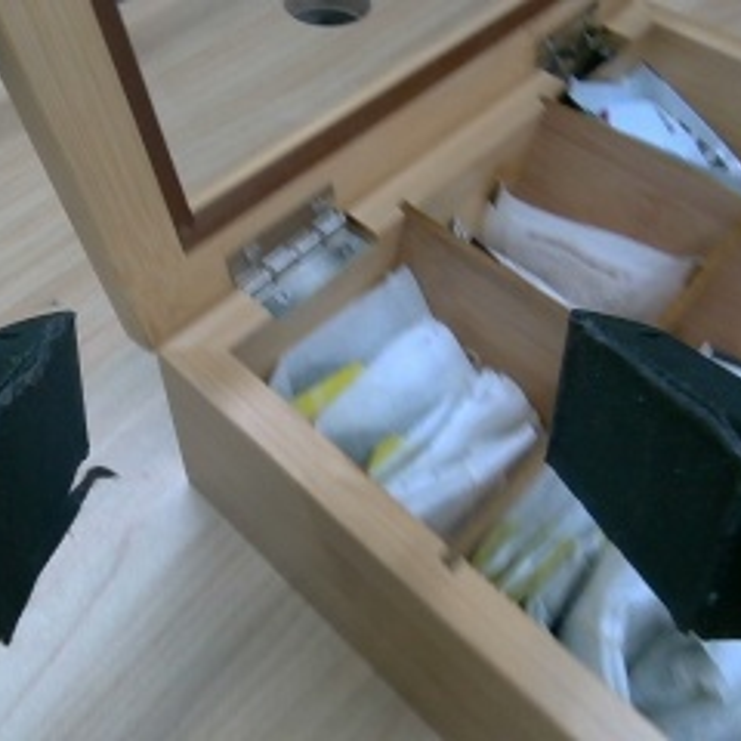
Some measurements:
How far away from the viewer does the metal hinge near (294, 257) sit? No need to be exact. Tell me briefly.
I'd say 7 in.

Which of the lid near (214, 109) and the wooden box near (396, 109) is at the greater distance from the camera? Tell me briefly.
That would be the lid.

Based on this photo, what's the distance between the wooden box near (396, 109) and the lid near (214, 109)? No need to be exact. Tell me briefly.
Around 6 in.

